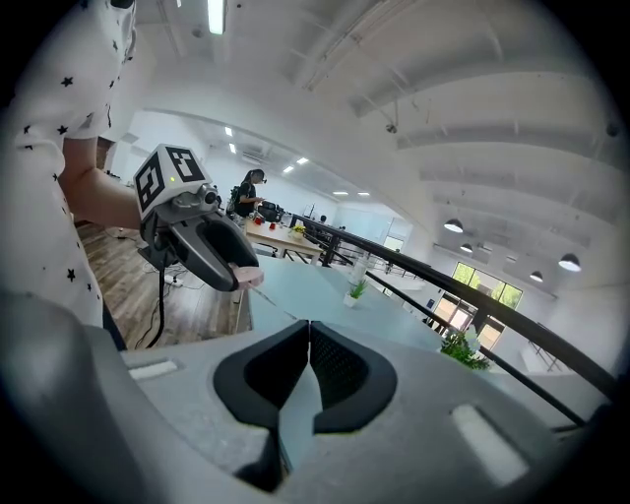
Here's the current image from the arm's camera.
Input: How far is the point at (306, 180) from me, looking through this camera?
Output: 18 feet
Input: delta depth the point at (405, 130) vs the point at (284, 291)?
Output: 7 feet
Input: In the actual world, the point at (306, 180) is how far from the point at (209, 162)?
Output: 13 feet
